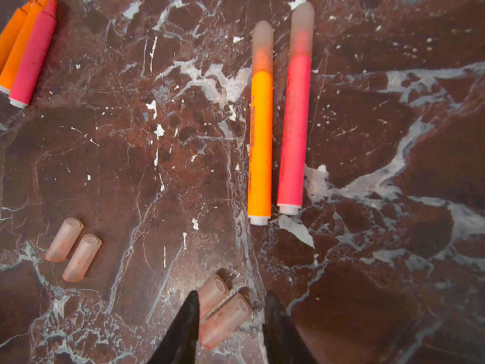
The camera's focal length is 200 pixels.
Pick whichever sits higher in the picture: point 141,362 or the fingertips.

The fingertips are higher in the picture.

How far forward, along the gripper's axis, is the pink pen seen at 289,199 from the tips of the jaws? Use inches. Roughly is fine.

The pink pen seen at 289,199: 2 in.

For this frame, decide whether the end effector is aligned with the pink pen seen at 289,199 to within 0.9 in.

No

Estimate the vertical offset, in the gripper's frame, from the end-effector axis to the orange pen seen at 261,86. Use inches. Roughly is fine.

It's 3 in up in the gripper's frame.

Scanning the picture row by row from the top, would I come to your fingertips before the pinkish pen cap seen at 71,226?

No.

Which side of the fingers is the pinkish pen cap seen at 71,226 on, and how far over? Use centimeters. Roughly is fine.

It's 14 cm left.

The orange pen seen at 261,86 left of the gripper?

No

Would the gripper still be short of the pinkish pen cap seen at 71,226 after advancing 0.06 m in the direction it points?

Yes

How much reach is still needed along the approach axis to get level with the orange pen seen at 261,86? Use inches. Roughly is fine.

The orange pen seen at 261,86: 4 in.

